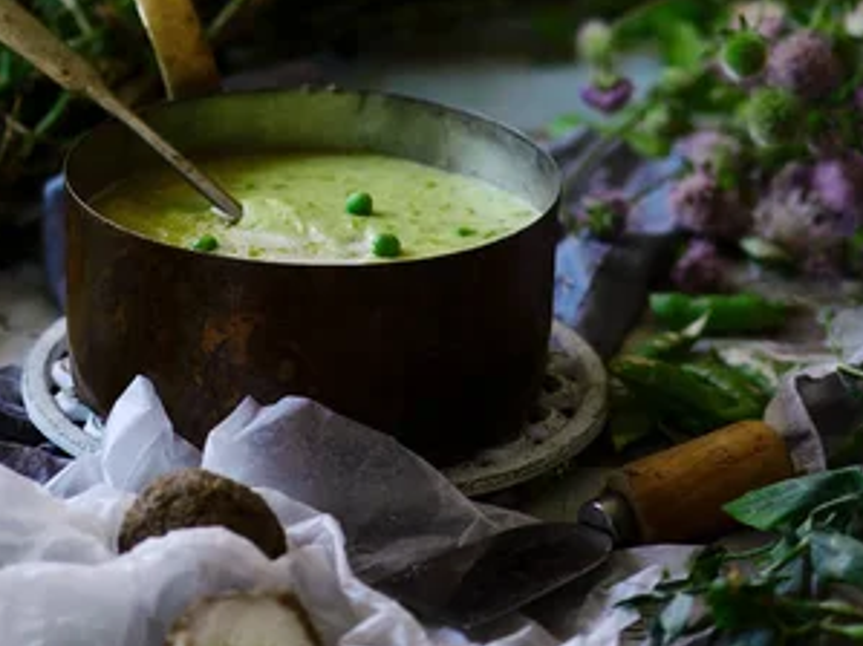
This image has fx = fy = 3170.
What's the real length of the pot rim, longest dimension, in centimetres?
Roughly 15.5 cm.
